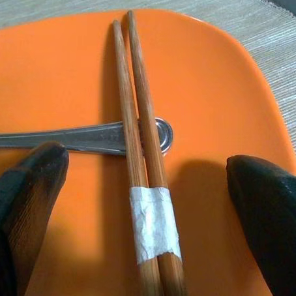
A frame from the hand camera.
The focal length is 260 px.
The range from the camera to the tape at <154, 222> is 3 in.
